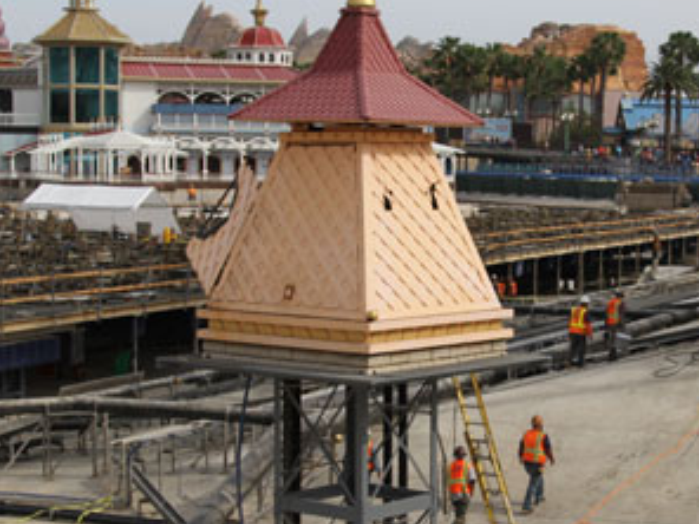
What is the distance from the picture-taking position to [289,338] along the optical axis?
17580mm

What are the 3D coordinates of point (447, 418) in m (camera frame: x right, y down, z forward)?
(1.84, 2.95, 29.00)

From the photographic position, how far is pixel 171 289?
41971mm

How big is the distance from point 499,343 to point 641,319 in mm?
23002

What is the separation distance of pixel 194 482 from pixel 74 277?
1366cm

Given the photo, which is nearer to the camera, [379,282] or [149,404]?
[379,282]

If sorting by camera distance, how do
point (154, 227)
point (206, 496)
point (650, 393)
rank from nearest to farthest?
1. point (206, 496)
2. point (650, 393)
3. point (154, 227)

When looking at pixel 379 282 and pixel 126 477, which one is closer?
pixel 379 282

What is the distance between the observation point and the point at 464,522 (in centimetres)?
2169

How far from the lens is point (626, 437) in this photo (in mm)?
26787

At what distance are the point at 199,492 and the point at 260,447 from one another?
1.77 m

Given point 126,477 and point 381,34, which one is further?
point 126,477

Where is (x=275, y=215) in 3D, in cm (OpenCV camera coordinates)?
(-86, -54, 1817)

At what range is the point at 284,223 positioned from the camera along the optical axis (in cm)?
1807

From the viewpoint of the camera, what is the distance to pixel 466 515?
22774 mm

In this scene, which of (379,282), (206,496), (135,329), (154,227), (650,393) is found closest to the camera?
(379,282)

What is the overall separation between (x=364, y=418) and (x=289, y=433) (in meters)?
1.93

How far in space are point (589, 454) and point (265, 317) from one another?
1008cm

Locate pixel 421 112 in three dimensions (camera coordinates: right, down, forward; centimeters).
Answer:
(84, -175, 1806)

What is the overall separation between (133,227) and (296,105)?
43057 mm

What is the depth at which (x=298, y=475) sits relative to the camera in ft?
60.2

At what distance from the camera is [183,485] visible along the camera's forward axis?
25.9 metres

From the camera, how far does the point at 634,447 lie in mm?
26280
